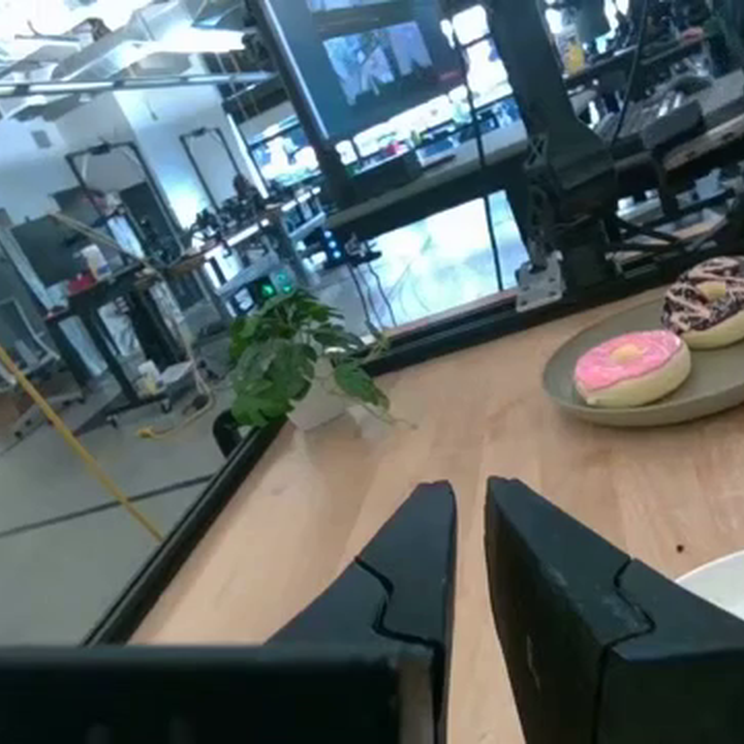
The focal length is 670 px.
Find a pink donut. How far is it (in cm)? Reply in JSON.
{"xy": [635, 358], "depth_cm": 46.9}
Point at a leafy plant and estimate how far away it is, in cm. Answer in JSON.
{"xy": [292, 333], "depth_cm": 66.9}
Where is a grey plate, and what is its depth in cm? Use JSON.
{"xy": [714, 393], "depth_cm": 41.4}
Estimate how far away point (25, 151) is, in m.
4.456
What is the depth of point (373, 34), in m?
1.198
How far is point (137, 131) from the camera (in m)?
4.514
